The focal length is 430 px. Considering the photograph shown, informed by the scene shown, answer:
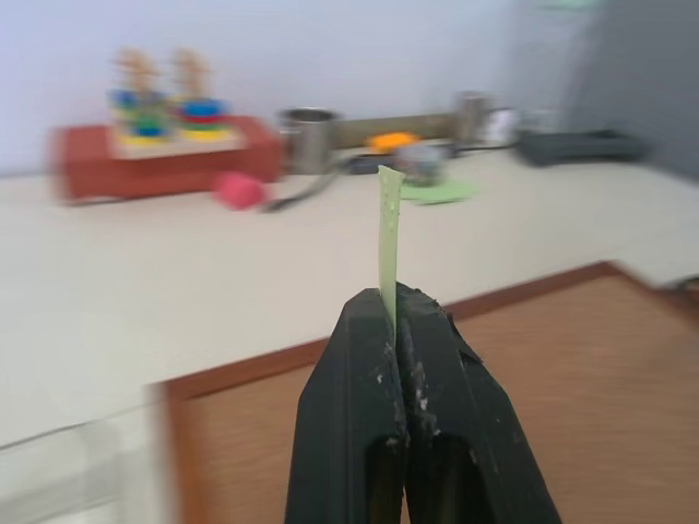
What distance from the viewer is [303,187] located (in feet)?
1.861

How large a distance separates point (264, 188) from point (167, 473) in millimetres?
378

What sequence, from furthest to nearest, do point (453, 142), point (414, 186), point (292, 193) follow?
1. point (453, 142)
2. point (414, 186)
3. point (292, 193)

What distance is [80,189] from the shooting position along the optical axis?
1.640 ft

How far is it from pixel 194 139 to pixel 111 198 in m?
0.125

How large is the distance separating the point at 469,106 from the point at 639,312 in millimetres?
500

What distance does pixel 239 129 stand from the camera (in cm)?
57.9

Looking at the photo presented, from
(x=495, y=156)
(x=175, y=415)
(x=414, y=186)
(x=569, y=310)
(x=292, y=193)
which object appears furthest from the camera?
(x=495, y=156)

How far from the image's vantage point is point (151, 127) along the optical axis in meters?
0.498

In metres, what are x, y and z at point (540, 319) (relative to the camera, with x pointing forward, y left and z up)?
(0.372, -0.164, -0.046)

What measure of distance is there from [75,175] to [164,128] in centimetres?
11.4

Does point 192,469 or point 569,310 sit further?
point 569,310

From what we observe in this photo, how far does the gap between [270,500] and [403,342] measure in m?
0.197

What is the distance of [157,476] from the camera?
236 millimetres

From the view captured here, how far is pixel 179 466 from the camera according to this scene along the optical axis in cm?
24.0

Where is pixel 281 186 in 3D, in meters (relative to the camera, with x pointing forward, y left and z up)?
(0.569, 0.092, 0.108)

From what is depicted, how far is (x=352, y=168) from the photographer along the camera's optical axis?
2.061 feet

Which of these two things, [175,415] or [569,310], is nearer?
[175,415]

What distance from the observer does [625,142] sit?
76.2 centimetres

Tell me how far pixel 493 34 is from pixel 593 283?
0.574 metres

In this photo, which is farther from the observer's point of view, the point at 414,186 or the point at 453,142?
the point at 453,142

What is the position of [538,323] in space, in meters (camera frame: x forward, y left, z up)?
(0.367, -0.161, -0.049)

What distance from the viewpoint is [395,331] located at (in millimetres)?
75
